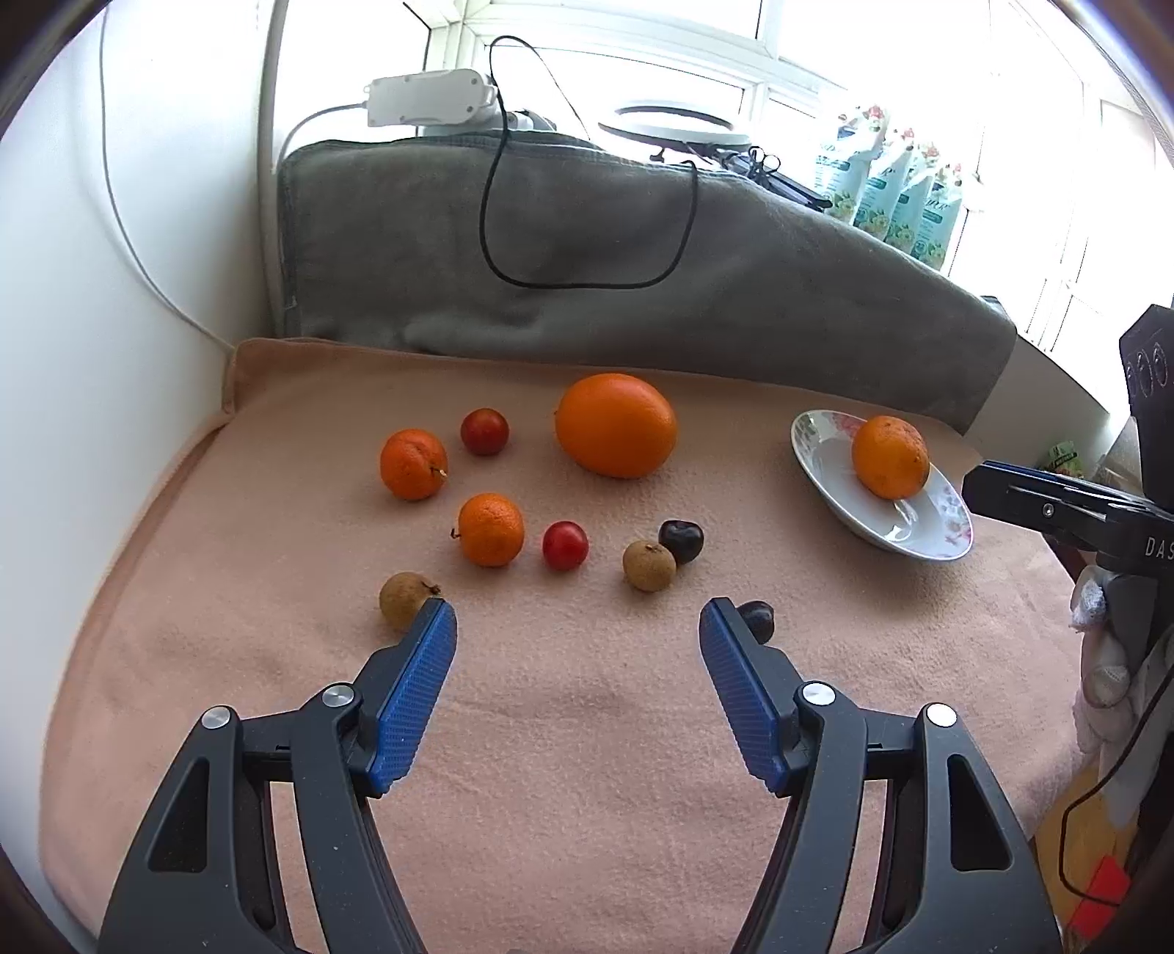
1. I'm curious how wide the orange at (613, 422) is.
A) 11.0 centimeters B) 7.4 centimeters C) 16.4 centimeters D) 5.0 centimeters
B
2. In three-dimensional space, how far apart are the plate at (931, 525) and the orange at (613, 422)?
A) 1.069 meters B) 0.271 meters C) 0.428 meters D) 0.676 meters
B
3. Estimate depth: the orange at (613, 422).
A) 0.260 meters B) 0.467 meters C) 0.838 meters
A
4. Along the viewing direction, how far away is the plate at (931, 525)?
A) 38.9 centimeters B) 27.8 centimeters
B
